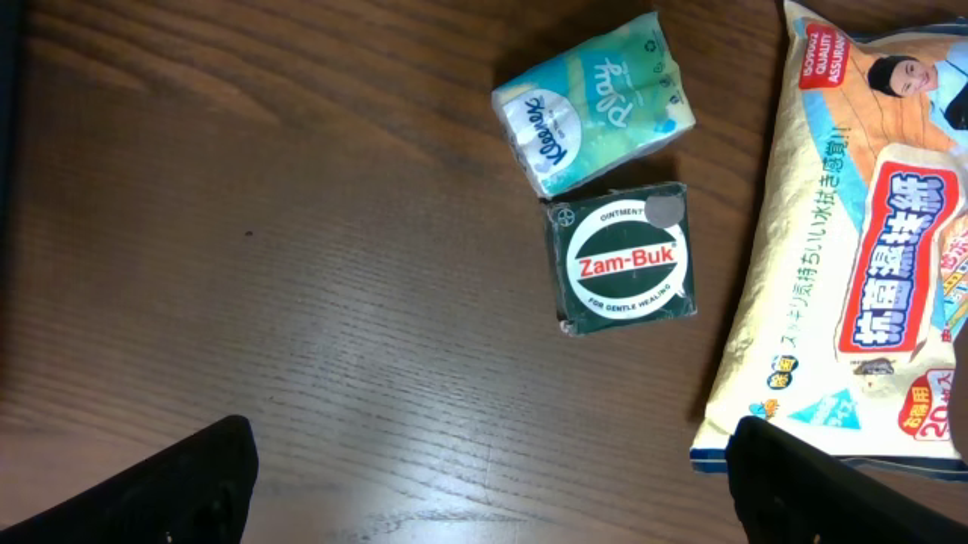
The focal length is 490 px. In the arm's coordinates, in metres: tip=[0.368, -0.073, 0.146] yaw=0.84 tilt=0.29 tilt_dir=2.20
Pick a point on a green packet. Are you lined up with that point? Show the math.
Green packet: pixel (593, 108)
Going straight down, the gripper lands at: (466, 286)
Error right in the image ≈ 0.051 m
Error up in the image ≈ 0.083 m
Image right, in the arm's axes = (cos(yaw), sin(yaw)) = (cos(0.84), sin(0.84)) = (0.667, 0.745)
Image up, in the arm's axes = (-sin(yaw), cos(yaw)) = (-0.745, 0.667)
Move = error right × image right + error up × image up = 0.051 × (0.667, 0.745) + 0.083 × (-0.745, 0.667) = (-0.028, 0.093) m
New position = tip + move = (0.368, -0.073) + (-0.028, 0.093) = (0.340, 0.020) m
Distance to move = √((-0.028)² + 0.093²) = 0.097 m
Lined up (within 0.02 m)? 0.097 ≥ 0.02, so no
